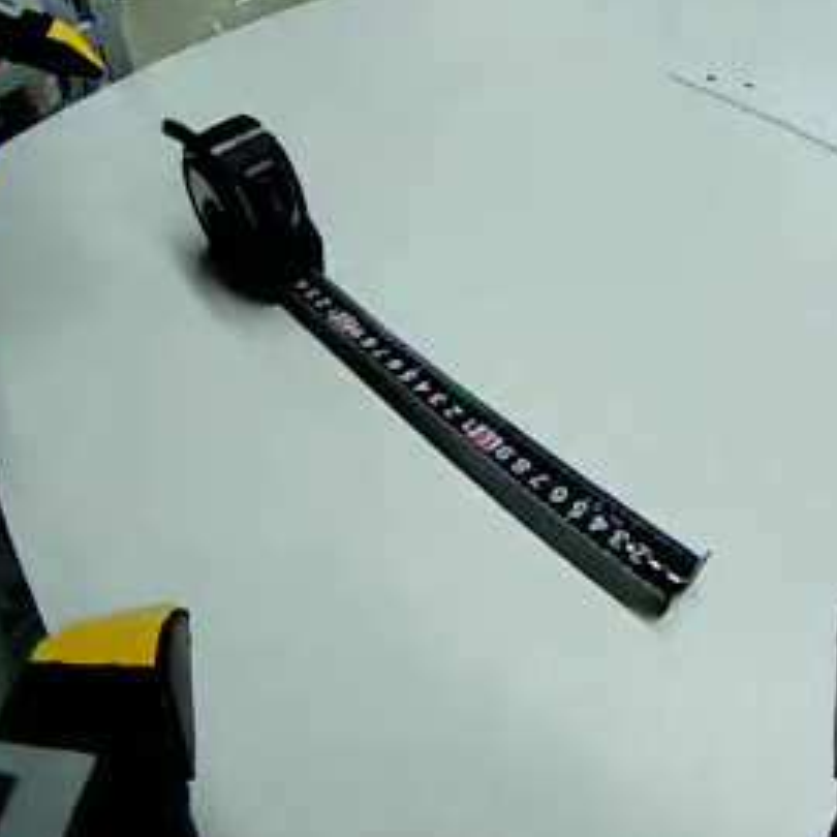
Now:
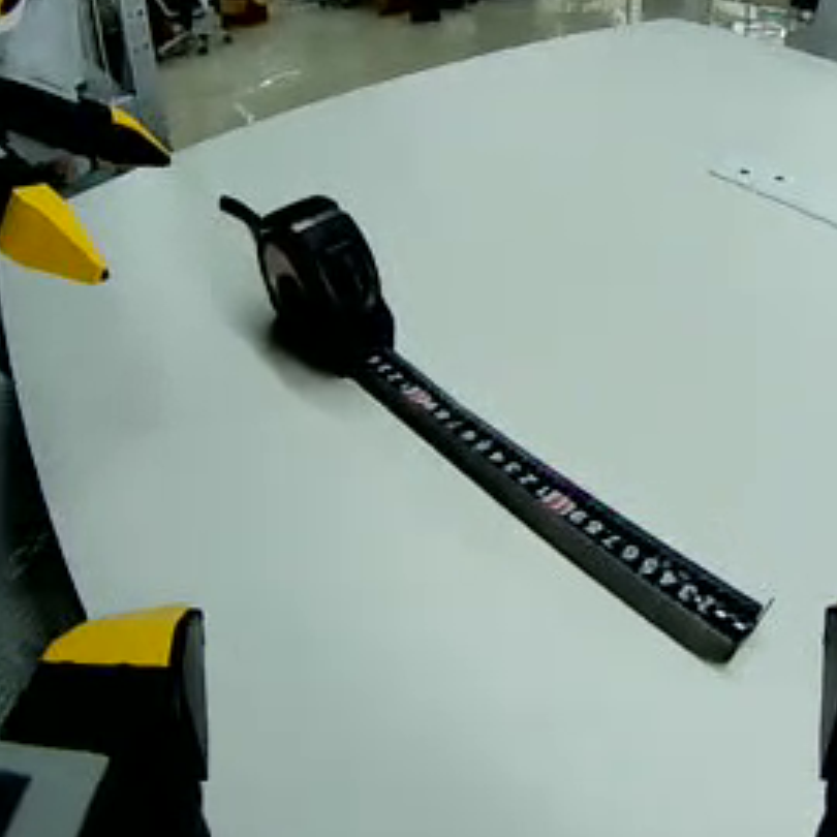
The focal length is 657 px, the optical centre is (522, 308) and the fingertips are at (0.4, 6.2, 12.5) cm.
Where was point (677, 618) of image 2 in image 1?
[607, 567]
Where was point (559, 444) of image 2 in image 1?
[492, 379]
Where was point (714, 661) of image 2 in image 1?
[647, 615]
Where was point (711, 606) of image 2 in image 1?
[644, 555]
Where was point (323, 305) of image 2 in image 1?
[244, 229]
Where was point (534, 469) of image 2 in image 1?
[460, 400]
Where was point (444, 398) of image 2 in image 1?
[371, 323]
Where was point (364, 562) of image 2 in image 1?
[285, 504]
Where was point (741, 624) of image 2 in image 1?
[676, 577]
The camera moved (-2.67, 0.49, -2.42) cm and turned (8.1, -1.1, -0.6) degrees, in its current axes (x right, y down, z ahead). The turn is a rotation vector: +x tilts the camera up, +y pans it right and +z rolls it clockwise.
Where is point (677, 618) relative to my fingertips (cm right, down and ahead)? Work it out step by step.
In image 1: (607, 567)
Lens distortion: too large to triangulate
Depth ≈ 23.7 cm
Right of the camera ≈ 6.2 cm
Down from the camera ≈ 12.4 cm
Offset = (right, down, depth) − fingertips = (6.2, 12.4, 23.7) − (0.4, 6.2, 12.5) = (5.8, 6.2, 11.2) cm
Between the fingers? no
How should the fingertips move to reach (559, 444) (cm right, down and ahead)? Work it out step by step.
In image 1: (492, 379)
Lens distortion: small
With the camera's turn undone = (492, 379) rotated by (-8.1, 1.1, 0.6) degrees = (503, 475)
Disparity in x = 503 − 559 = -56 px
Pixels from centre = 503 − 522 = -19 px
Depth = (focal length × move right − pixels from centre × move ahead) / disparity = (657 × (-2.67) − (-19) × (-2.42)) / (-56) = (-1754.19 − 45.98) / (-56) = -1800.17 / (-56) = 32.1 cm
Right of the camera ≈ 1.9 cm
Down from the camera ≈ 6.8 cm
Offset = (right, down, depth) − fingertips = (1.9, 6.8, 32.1) − (0.4, 6.2, 12.5) = (1.5, 0.6, 19.6) cm
Between the fingers? no
